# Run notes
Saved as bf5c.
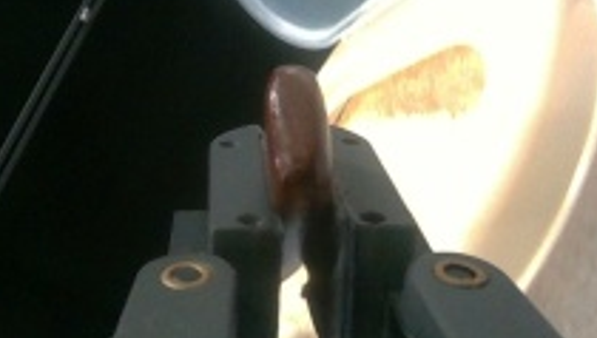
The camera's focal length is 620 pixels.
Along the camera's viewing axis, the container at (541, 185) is 16.8 centimetres out.
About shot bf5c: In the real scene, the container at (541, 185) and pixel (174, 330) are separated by 13.0 centimetres, point to point.
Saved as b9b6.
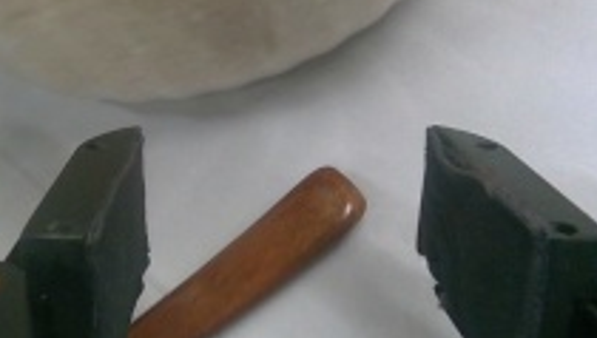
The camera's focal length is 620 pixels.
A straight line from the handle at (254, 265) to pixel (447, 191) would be 5.6 centimetres long.
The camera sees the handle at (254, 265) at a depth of 13.6 centimetres.
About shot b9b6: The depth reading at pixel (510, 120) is 15.0 centimetres.
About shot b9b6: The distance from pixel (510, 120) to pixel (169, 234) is 8.5 centimetres.
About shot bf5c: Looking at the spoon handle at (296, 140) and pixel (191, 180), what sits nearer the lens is the spoon handle at (296, 140).
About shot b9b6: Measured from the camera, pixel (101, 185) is 8.2 centimetres away.
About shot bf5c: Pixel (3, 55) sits 114.0 centimetres from the camera.
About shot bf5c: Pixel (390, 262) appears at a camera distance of 8.0 centimetres.
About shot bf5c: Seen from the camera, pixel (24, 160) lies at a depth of 113.4 centimetres.
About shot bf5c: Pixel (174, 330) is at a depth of 6.2 centimetres.
